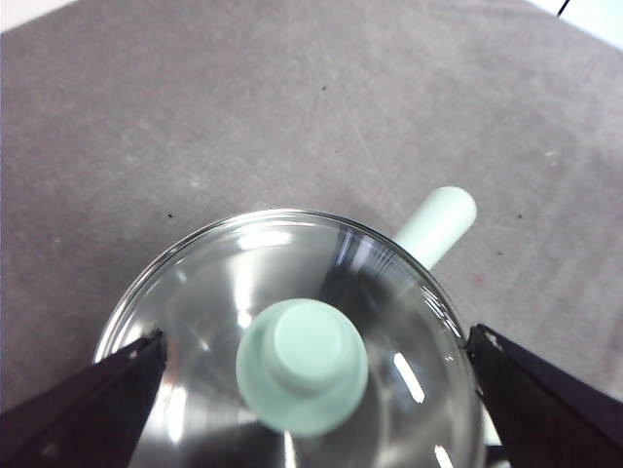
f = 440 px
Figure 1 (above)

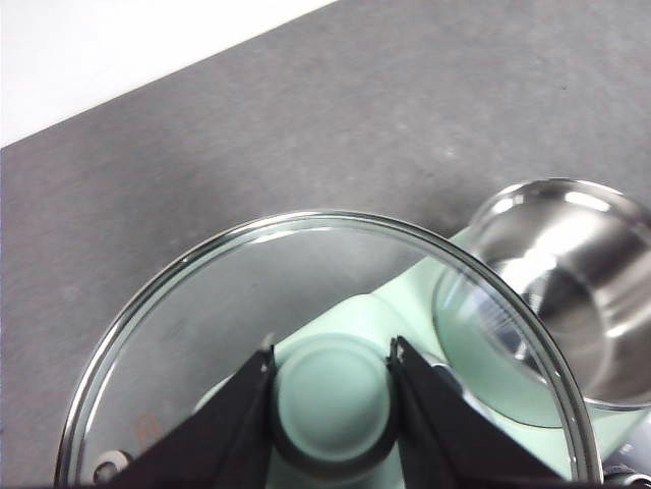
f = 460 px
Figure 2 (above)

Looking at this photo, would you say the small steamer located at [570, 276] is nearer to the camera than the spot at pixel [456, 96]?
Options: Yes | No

Yes

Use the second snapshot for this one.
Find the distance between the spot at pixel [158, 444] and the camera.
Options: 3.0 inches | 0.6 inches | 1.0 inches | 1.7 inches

3.0 inches

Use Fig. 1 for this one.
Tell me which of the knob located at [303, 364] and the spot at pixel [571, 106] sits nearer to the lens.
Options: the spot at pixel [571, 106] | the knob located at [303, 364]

the knob located at [303, 364]

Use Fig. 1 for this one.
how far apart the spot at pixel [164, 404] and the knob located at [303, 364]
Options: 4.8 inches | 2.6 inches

2.6 inches

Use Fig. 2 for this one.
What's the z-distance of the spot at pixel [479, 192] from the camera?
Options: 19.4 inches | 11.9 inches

19.4 inches

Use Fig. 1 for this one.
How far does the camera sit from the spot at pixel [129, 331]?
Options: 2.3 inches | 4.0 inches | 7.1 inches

7.1 inches

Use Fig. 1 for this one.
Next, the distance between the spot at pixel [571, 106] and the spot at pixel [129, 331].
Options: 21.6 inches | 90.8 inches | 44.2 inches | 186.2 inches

21.6 inches

